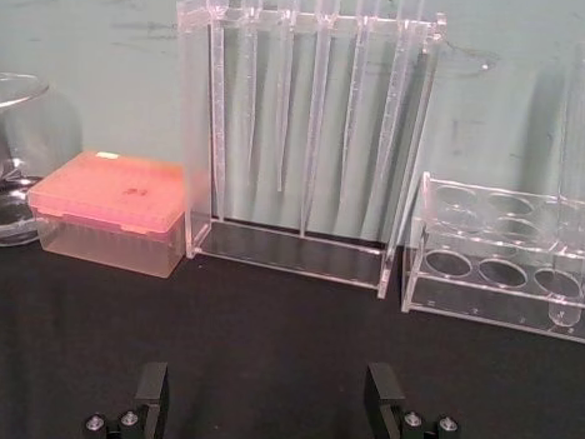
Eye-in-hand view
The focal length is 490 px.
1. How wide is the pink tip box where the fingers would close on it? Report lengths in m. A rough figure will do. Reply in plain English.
I'd put it at 0.12 metres.
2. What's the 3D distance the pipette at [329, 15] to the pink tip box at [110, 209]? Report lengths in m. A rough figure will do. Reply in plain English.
Roughly 0.20 metres in a straight line.
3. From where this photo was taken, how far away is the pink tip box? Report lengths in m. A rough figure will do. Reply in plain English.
Around 0.35 metres.
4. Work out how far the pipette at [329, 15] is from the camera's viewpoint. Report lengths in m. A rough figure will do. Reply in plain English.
0.31 metres from the camera.
